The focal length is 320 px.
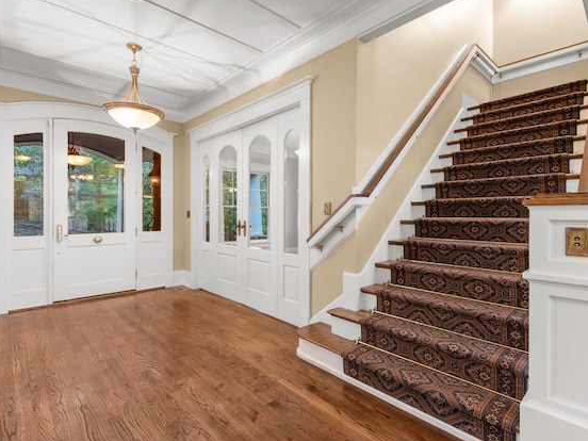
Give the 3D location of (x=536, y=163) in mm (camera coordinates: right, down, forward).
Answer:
(2101, -496, 2935)

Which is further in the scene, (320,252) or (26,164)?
(26,164)

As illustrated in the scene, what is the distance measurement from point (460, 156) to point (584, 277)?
2531 mm

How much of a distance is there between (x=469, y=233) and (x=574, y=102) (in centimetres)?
203

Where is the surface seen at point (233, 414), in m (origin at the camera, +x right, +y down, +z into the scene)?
(-0.36, 1.15, 1.90)

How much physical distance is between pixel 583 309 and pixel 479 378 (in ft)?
2.47

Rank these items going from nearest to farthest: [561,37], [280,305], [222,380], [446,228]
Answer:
1. [222,380]
2. [446,228]
3. [280,305]
4. [561,37]

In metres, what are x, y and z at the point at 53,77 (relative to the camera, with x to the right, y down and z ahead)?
(-2.92, -1.74, 3.78)

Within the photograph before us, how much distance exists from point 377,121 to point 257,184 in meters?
1.66

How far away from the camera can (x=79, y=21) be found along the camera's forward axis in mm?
2713

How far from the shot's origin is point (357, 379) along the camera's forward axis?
222cm

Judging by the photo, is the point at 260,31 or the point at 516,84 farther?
the point at 516,84

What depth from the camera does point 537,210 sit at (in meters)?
1.45

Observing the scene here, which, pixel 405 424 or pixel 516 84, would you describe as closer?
pixel 405 424

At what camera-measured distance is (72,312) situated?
3.71 metres

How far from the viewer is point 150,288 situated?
15.9ft

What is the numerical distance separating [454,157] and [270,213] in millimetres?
2136

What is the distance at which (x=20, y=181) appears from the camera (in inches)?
149

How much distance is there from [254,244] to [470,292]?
95.9 inches

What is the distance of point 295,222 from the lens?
11.6ft

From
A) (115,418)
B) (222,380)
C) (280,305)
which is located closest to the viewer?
(115,418)

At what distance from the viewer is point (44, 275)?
3.93 m

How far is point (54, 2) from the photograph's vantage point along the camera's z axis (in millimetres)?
2450
